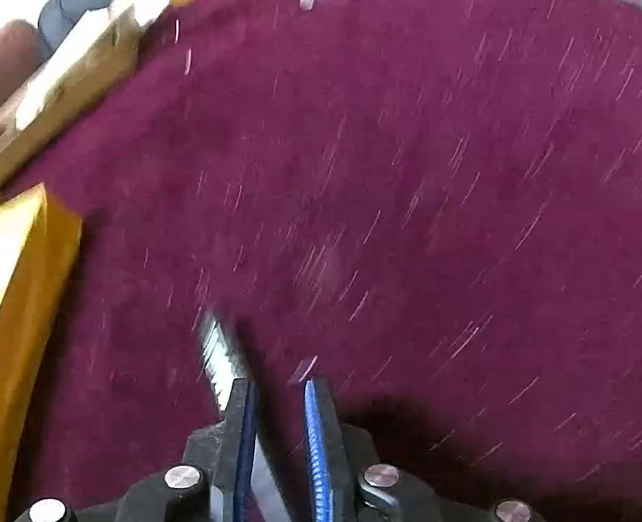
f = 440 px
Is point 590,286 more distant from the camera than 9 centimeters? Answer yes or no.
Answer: Yes.
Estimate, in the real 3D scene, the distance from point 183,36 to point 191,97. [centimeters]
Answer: About 14.6 centimeters.
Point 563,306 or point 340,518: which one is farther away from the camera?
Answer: Point 563,306.
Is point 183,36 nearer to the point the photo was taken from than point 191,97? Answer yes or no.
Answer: No.
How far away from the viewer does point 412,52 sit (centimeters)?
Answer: About 21.9 centimeters.
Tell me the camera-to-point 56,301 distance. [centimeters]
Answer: About 24.2 centimeters.
